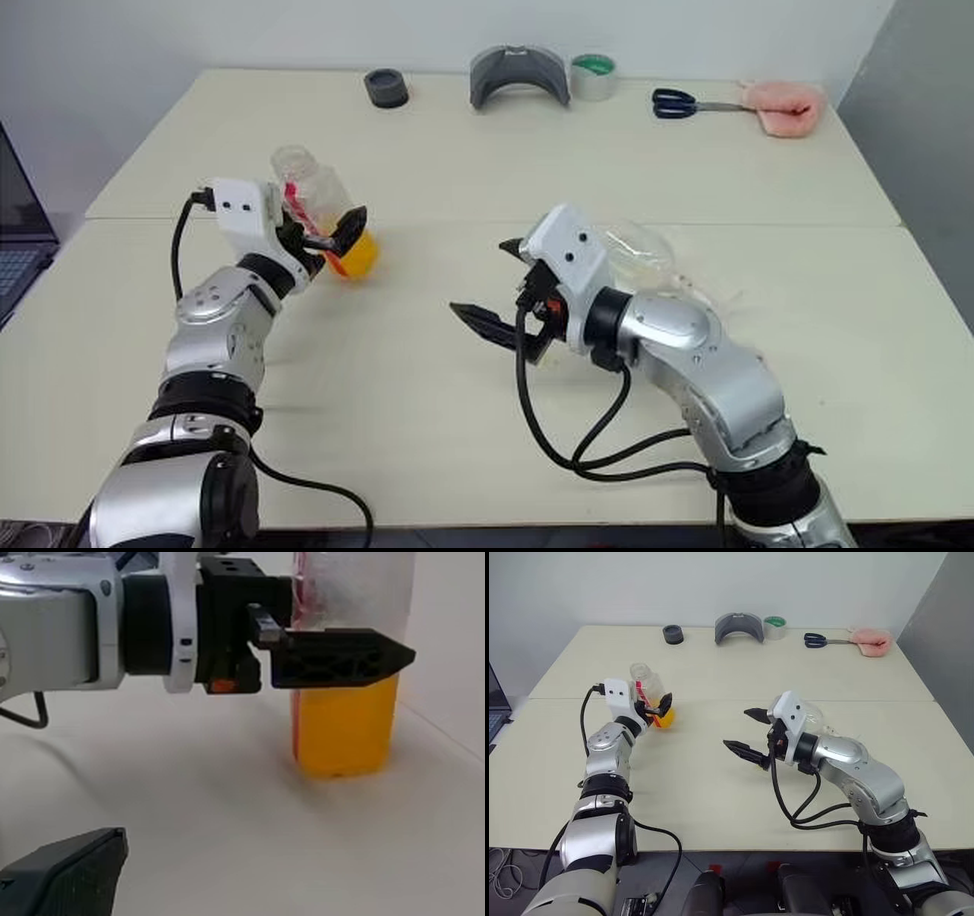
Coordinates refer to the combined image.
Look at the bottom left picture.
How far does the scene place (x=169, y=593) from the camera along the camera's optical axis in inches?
11.61

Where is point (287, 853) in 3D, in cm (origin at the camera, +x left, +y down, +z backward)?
(-2.3, 6.2, -31.4)

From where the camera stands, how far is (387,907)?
283 mm

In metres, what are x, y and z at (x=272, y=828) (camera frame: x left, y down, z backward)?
(-0.017, 0.052, -0.331)

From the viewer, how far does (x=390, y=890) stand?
0.293 meters

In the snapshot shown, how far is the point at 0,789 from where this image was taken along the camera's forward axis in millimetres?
364

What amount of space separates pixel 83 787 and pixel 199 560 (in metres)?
0.150

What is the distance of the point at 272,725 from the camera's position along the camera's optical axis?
1.366 feet

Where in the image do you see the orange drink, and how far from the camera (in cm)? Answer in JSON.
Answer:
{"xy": [345, 728], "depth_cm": 33.5}

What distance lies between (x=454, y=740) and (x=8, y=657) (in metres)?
0.276

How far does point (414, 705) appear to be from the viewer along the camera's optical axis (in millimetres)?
435

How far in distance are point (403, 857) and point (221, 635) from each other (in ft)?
0.482

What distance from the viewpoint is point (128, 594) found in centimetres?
29.7

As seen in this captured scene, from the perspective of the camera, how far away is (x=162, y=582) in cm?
29.7

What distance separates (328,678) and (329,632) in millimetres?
22
